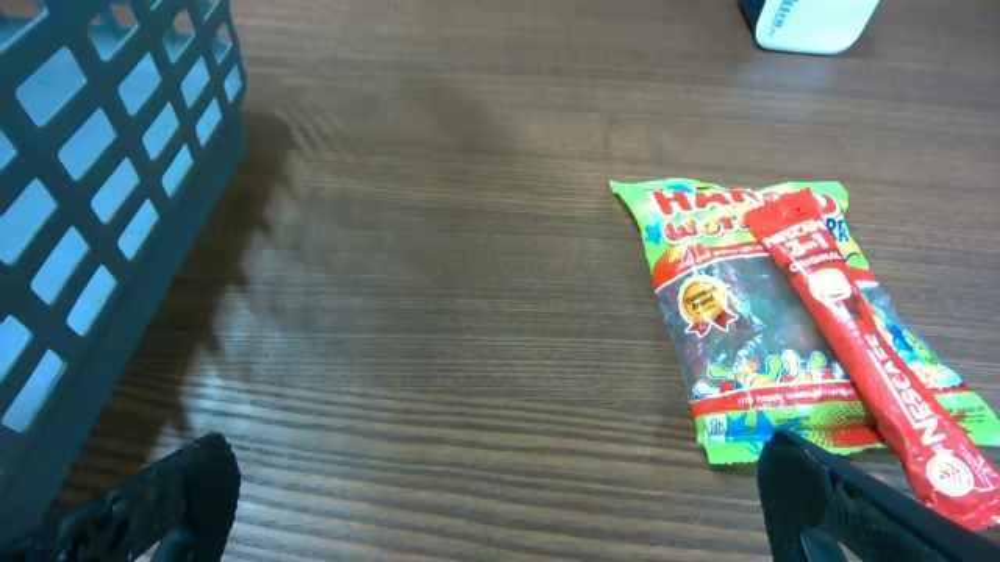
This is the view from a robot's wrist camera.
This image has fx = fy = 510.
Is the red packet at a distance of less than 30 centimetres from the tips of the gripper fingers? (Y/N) Y
